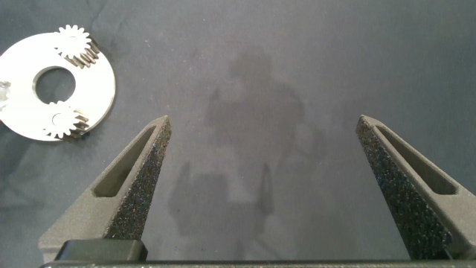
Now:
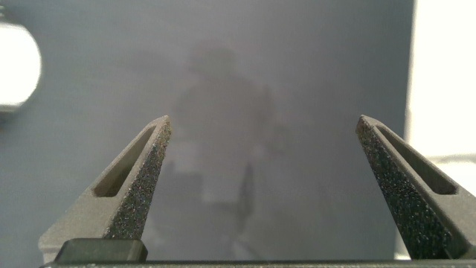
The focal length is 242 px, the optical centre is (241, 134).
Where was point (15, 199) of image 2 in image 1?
hidden
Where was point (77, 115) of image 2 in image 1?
hidden
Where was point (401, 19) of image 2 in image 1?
out of view
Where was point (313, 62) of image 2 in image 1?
[374, 101]
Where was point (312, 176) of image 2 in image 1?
[363, 219]
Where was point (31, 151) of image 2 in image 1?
[106, 167]
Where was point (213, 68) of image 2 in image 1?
[273, 102]
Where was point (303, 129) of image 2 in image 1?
[358, 170]
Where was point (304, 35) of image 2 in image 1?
[367, 72]
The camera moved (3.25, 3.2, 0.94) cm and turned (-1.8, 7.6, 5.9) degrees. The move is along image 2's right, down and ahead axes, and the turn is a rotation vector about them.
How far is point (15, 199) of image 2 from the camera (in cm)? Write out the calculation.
In image 1: hidden, so can't triangulate
Depth ≈ 25.8 cm
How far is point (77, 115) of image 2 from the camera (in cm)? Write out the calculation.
In image 1: hidden, so can't triangulate
Depth ≈ 28.3 cm
